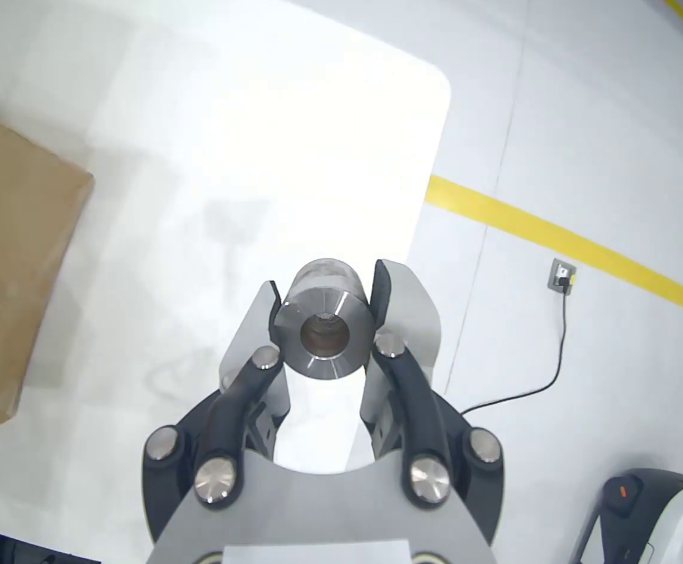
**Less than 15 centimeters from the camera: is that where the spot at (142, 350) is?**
no

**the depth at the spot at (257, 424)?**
The camera is 7.9 centimeters from the spot at (257, 424).

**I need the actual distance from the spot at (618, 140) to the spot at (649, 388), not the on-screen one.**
I get 110.1 centimeters.

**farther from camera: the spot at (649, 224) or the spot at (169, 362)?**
The spot at (649, 224) is the more distant one.

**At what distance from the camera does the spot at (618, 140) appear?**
Estimated at 117.6 centimeters.

